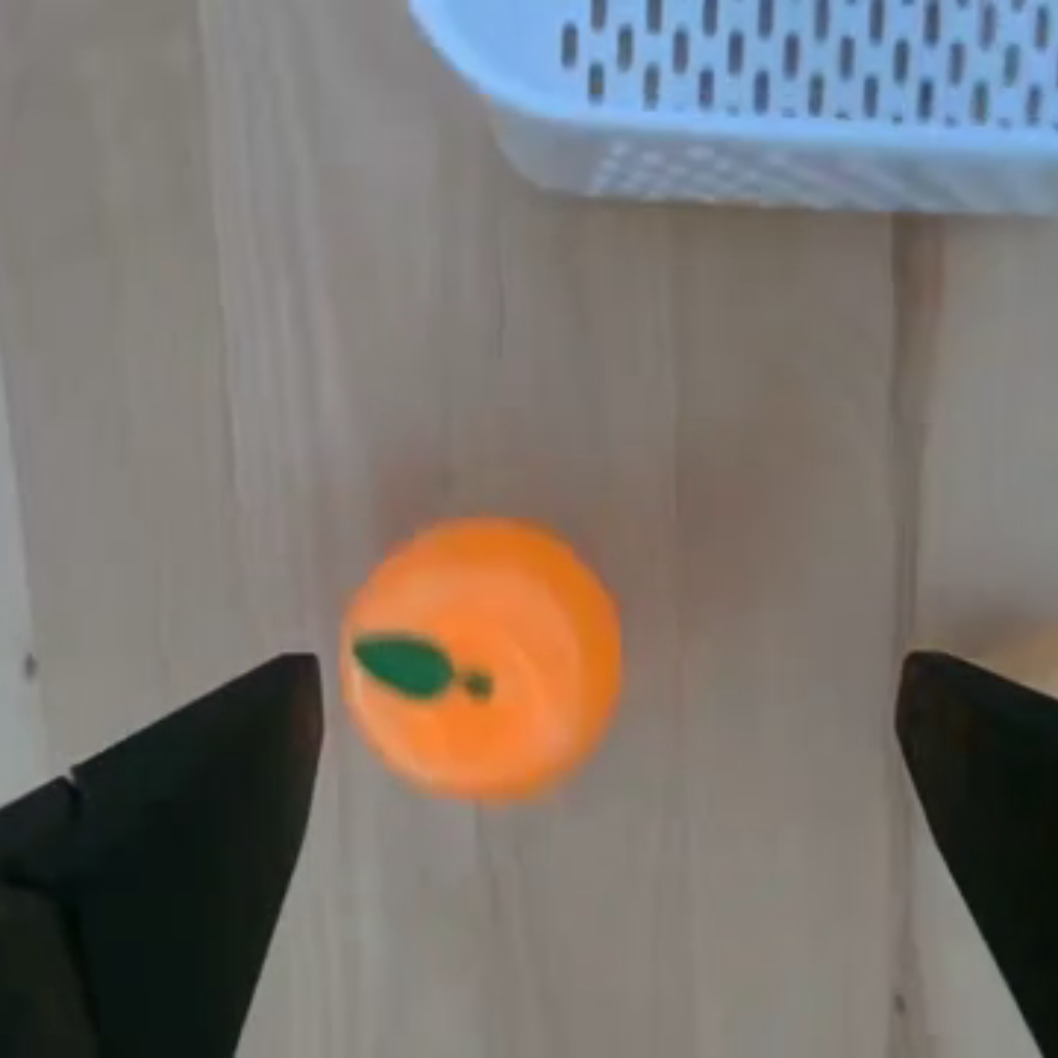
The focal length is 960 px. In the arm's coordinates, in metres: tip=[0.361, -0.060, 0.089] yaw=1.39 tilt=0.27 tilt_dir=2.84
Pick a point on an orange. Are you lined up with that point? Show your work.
Orange: pixel (483, 659)
Where the gripper would land: (584, 622)
Gap right in the image: about -0.017 m
Gap up in the image: about -0.006 m
Image right, in the arm's axes = (cos(yaw), sin(yaw)) = (cos(1.39), sin(1.39)) = (0.180, 0.984)
Image up, in the arm's axes = (-sin(yaw), cos(yaw)) = (-0.984, 0.180)
Move = gap right * image right + gap up * image up = -0.017 * (0.180, 0.984) + (-0.006) * (-0.984, 0.180) = (0.003, -0.018) m
Target = tip + move = (0.361, -0.060) + (0.003, -0.018) = (0.364, -0.078) m
Length of the move = sqrt(0.003^2 + (-0.018)^2) = 0.018 m
Lined up (within 0.02 m)? 0.018 < 0.02, so yes
